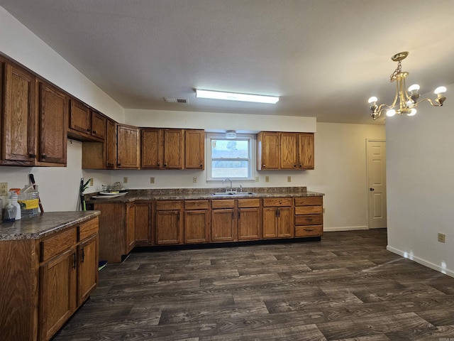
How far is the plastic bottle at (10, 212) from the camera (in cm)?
155.7
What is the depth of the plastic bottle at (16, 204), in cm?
161.6
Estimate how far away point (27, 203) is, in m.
1.788
